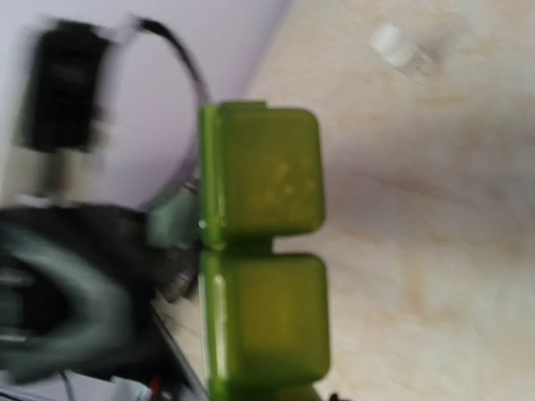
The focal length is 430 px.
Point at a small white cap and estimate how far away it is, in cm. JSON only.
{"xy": [389, 41], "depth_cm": 36.1}
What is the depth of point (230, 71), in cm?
83.6
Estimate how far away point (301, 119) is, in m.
0.08
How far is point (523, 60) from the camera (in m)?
0.30
